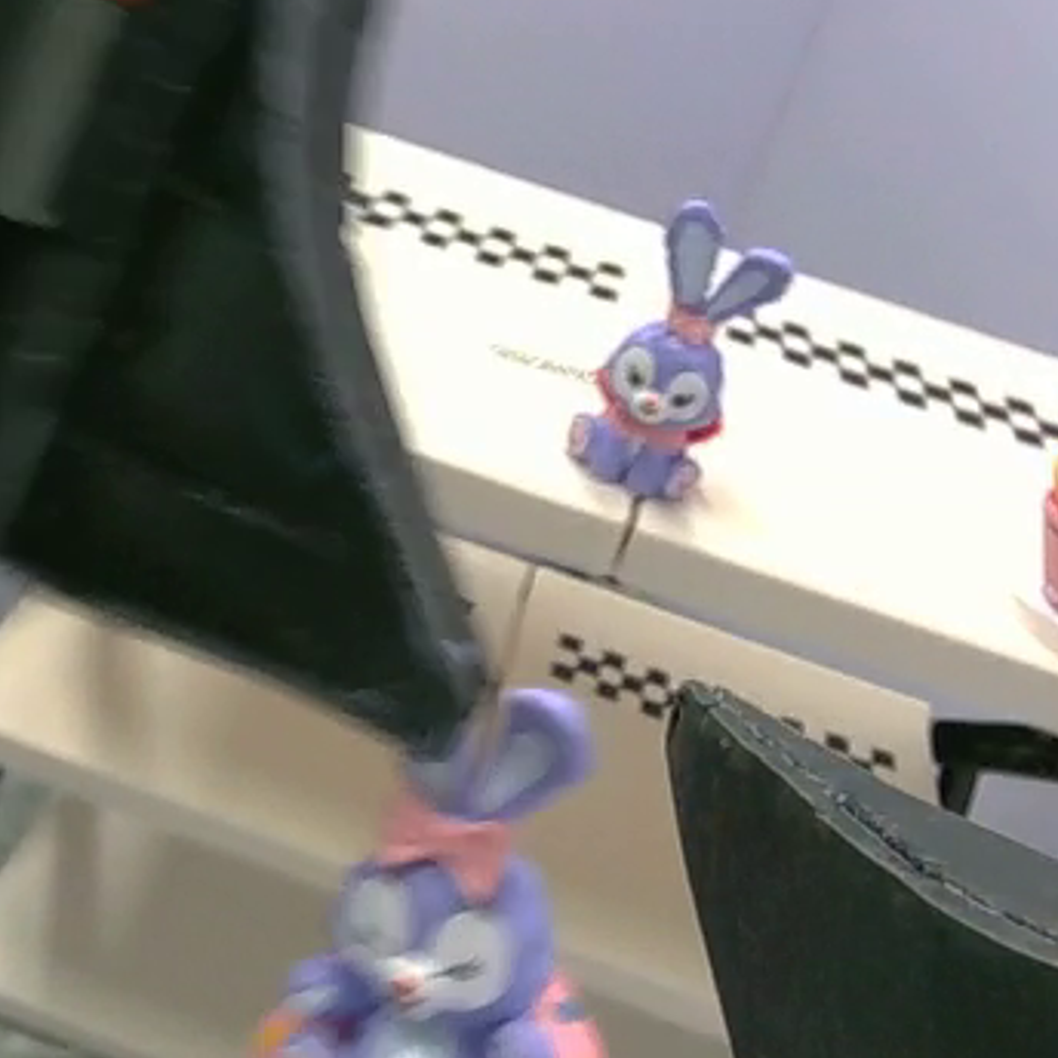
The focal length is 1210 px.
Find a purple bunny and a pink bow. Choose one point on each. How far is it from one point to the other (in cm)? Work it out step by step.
Purple bunny: pixel (416, 1044), depth: about 19.0 cm
Pink bow: pixel (422, 835), depth: about 19.2 cm
Gap across the image: about 3.3 cm
Depth gap = 19.2 - 19.0 = 0.2 cm
Straight-line distance = sqrt(gap across the image^2 + depth gap^2) = sqrt(3.3^2 + 0.2^2) = 3.3 cm
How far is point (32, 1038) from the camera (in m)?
0.650
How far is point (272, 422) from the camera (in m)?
0.177
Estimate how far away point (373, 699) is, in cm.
18.9
